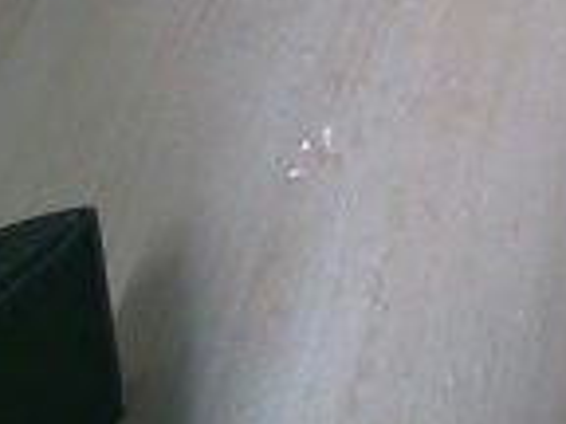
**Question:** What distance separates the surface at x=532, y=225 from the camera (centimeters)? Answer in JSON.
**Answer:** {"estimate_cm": 10}

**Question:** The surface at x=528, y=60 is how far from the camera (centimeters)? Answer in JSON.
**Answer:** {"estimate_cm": 11}

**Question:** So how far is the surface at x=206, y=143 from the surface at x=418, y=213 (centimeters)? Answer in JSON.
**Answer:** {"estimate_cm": 3}

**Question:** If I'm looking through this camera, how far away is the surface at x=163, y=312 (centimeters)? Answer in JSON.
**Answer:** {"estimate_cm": 11}

